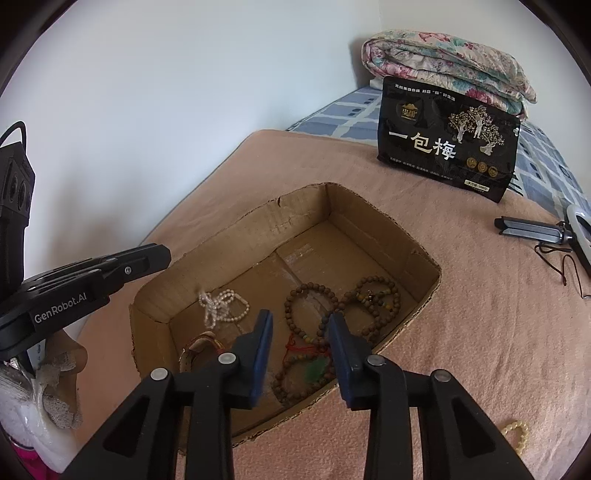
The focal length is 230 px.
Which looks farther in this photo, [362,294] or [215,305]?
[215,305]

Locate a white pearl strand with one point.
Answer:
(218, 307)

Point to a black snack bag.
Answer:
(447, 144)

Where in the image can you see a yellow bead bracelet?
[517,434]

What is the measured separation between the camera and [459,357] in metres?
0.161

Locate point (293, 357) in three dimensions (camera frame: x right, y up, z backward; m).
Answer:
(-0.003, -0.092, -0.193)

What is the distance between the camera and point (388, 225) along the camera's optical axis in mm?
197

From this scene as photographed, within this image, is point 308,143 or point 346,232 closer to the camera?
point 346,232

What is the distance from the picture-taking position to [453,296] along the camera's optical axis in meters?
0.199

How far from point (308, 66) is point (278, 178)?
46.9 centimetres

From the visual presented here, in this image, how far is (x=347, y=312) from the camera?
20.6 cm

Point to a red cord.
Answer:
[308,349]

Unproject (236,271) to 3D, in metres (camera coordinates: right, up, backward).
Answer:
(-0.070, -0.017, -0.255)

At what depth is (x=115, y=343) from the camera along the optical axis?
0.230 meters

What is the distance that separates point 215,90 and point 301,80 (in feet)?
0.995

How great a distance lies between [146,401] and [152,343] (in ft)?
0.559

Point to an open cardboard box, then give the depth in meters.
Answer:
[388, 229], 0.199 meters

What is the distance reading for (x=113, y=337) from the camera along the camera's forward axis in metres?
0.235

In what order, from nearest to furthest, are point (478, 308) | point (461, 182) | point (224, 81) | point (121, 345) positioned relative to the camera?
point (478, 308)
point (121, 345)
point (461, 182)
point (224, 81)

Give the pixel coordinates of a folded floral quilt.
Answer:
(443, 59)

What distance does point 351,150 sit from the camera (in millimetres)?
382

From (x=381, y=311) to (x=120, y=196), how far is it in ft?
1.377

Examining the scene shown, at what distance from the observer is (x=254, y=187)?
365 millimetres
